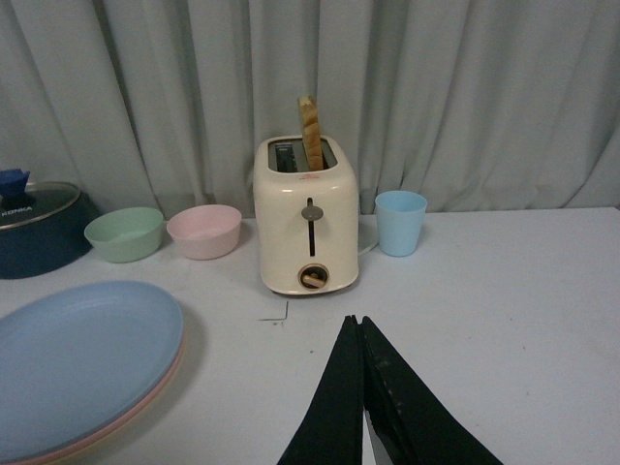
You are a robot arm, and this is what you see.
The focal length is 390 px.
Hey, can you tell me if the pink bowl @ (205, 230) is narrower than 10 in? Yes
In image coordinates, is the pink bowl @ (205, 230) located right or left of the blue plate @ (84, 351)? Right
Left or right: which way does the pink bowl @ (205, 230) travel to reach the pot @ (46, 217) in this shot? Left
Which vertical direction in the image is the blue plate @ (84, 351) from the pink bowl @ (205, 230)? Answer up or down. Down
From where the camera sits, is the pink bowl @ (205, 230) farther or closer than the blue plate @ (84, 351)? Farther
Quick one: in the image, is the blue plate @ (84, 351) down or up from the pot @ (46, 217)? Down
